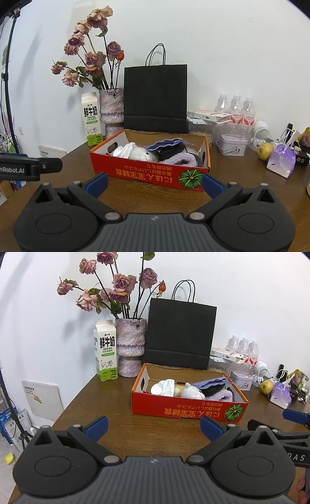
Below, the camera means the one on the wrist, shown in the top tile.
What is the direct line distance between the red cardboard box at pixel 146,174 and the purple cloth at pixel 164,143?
8.9 cm
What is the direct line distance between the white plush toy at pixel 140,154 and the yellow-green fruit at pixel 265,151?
44.8 cm
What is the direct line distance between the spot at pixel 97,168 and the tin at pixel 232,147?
47.7 cm
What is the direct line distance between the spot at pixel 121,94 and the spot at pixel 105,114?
10.7 cm
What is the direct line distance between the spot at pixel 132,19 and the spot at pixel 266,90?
72.2 cm
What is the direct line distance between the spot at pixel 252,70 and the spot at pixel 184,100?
37.2 cm
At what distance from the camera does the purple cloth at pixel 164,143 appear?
34.9 cm
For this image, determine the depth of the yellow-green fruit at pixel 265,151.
41.8 cm
